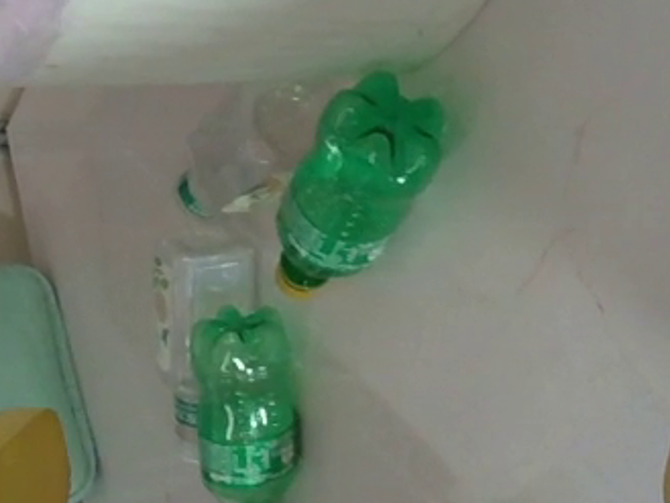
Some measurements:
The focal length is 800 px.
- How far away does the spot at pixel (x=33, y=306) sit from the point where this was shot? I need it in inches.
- 33.0 inches
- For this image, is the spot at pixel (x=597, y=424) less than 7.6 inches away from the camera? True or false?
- false
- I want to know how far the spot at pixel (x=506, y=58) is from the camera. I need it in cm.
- 36.9 centimetres
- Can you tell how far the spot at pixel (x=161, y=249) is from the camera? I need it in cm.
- 53.4 centimetres
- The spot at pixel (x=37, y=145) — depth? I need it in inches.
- 35.1 inches
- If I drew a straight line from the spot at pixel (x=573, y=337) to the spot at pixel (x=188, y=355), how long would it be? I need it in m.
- 0.264 metres
